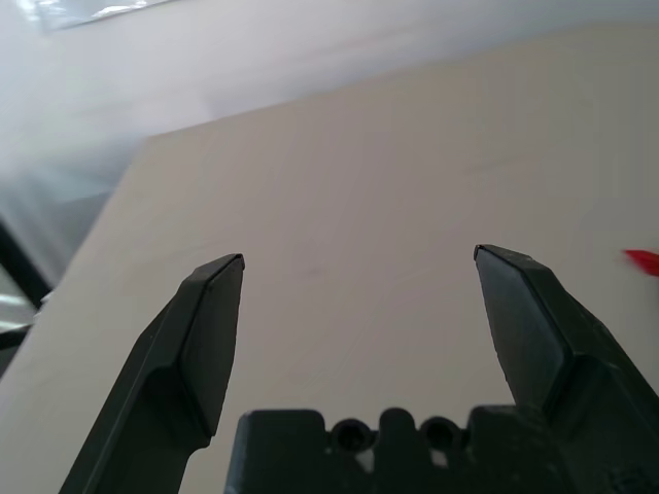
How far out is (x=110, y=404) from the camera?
0.225ft

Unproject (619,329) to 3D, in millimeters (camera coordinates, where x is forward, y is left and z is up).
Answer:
(274, -196, -55)

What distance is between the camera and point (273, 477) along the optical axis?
56 millimetres

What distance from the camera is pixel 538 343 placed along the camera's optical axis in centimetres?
8.2

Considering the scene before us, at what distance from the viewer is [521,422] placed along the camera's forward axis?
61 mm

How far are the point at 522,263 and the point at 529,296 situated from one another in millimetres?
12

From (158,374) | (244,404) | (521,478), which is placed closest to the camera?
(521,478)

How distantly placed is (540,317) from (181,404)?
7.4 cm

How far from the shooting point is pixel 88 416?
300mm

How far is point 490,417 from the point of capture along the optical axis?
62mm

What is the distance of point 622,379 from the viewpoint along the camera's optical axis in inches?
2.57

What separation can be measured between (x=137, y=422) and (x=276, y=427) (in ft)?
0.084

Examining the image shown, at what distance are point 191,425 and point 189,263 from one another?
371mm

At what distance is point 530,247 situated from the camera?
0.351m

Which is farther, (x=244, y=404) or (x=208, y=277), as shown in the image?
(x=244, y=404)

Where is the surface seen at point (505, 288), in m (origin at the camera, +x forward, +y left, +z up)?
(0.099, -0.042, -0.010)

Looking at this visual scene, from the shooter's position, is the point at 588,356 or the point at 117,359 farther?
the point at 117,359

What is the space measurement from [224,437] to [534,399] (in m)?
0.234

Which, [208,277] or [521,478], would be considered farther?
[208,277]

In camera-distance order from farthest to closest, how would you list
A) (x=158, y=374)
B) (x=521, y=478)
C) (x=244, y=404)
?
1. (x=244, y=404)
2. (x=158, y=374)
3. (x=521, y=478)

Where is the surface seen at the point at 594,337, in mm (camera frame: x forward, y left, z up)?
(73, -48, -16)

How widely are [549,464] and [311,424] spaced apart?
34 millimetres

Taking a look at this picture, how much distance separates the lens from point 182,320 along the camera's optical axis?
8.6 centimetres
